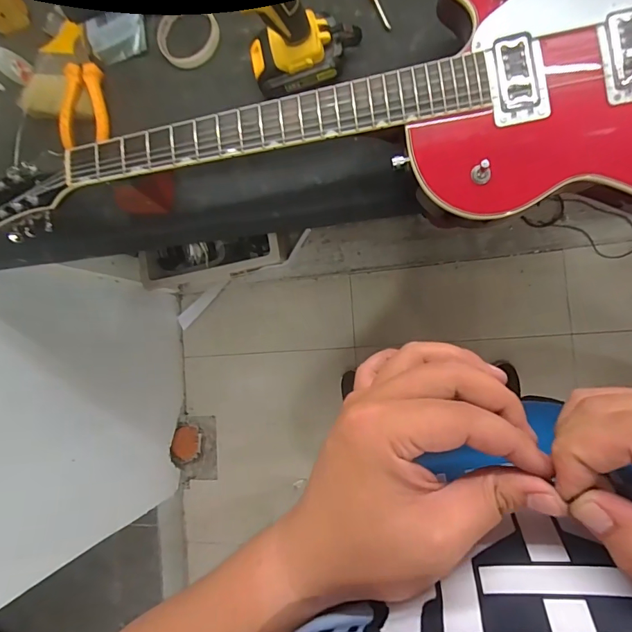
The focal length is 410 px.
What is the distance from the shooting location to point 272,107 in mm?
428

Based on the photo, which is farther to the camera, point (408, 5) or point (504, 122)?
point (408, 5)

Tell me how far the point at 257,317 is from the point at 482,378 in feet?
3.86

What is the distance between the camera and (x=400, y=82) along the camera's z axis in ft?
1.32

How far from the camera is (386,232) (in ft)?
4.03

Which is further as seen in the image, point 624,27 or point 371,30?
point 371,30

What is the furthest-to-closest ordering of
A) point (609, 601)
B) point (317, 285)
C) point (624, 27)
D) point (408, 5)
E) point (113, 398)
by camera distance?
point (317, 285)
point (113, 398)
point (408, 5)
point (624, 27)
point (609, 601)

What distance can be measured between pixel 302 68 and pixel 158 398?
1.06 m

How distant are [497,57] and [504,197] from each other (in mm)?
132

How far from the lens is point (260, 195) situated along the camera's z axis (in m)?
0.56

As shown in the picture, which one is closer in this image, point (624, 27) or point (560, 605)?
point (560, 605)

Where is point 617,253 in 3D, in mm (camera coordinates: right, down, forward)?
(820, -171, 1111)

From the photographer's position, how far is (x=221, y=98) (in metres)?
0.58

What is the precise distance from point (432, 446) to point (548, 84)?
1.268ft

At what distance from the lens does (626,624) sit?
15.1 cm

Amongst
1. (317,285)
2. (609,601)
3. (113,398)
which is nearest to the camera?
(609,601)

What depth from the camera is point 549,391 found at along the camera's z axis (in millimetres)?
1168

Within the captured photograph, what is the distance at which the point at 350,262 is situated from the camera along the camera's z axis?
1265 millimetres

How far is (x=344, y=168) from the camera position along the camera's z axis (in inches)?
20.09

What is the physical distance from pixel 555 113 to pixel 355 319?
912 millimetres

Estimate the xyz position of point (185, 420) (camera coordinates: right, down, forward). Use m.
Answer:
(-0.439, 0.350, 1.370)

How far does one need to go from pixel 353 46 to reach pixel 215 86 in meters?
0.20

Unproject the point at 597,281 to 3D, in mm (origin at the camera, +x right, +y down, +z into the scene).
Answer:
(784, -97, 1136)
